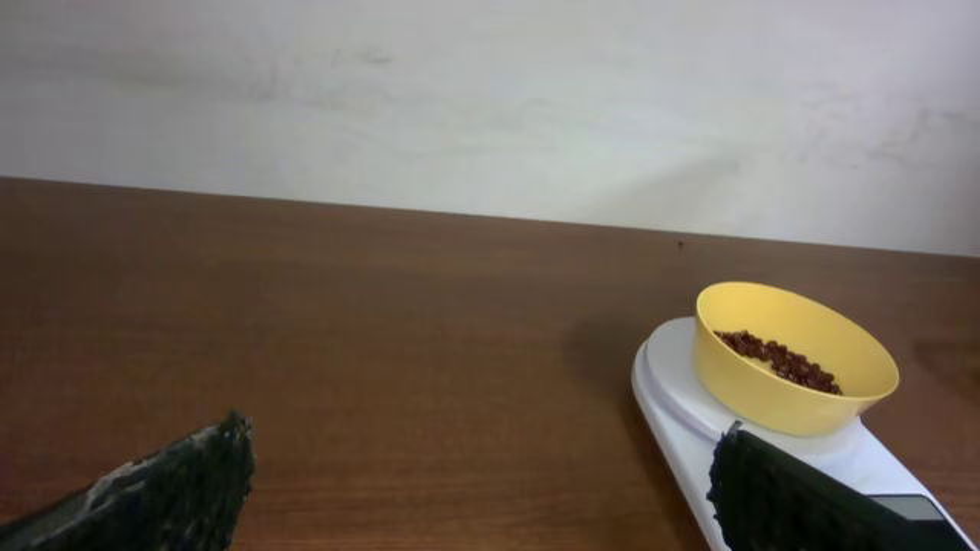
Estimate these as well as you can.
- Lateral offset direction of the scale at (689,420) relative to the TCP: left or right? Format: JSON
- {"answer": "right"}
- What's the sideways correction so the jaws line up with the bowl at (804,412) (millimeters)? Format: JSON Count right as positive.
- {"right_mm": 178}
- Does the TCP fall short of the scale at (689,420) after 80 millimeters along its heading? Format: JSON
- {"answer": true}
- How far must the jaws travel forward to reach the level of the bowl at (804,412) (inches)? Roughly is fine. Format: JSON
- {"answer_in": 6}
